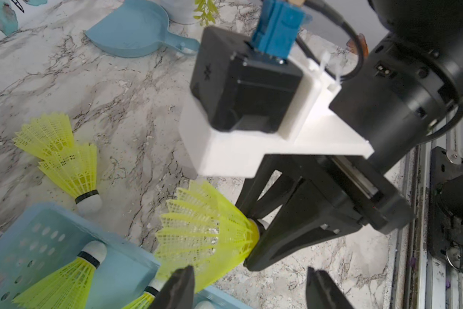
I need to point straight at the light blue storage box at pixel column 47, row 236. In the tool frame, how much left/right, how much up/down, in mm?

Left by 202 millimeters, down by 109 millimeters

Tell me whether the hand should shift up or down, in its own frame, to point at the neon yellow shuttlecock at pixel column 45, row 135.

Down

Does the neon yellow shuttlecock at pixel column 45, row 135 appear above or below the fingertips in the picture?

Above

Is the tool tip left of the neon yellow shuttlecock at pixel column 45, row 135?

Nope

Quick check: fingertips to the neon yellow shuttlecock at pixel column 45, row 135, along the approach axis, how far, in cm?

21.7 centimeters

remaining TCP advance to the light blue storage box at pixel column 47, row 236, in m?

0.121 meters

